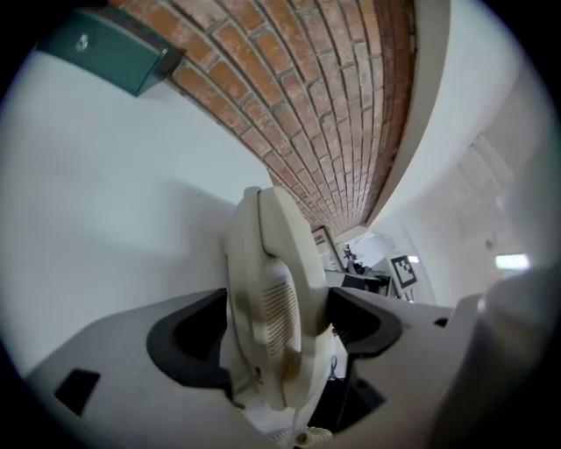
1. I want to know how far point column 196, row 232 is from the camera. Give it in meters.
Approx. 0.143 m
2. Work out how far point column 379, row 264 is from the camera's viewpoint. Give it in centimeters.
Approx. 18.9 cm
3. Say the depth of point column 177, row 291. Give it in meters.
Approx. 0.096 m
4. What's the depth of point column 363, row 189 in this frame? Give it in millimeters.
Approx. 990 mm
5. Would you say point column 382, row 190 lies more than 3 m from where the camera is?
No
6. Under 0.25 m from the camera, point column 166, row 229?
Yes
